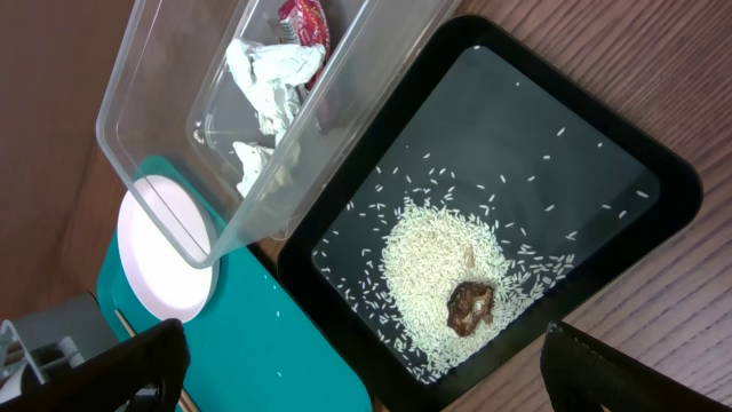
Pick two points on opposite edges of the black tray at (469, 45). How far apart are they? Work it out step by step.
Actual size: about 29.3 cm
Opposite edges: (372, 391), (586, 93)
Size in the image = sqrt((586 - 372)^2 + (391 - 93)^2) = 367 px
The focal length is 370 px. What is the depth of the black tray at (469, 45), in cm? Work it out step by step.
Distance from the camera = focal length * actual size / size in the image = 370 * 29.3 / 367 = 29.5 cm
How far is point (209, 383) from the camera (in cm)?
48.1
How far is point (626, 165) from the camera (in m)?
0.241
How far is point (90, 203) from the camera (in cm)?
57.1
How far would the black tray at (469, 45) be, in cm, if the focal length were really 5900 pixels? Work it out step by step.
Distance from the camera = focal length * actual size / size in the image = 5900 * 29.3 / 367 = 471.0 cm
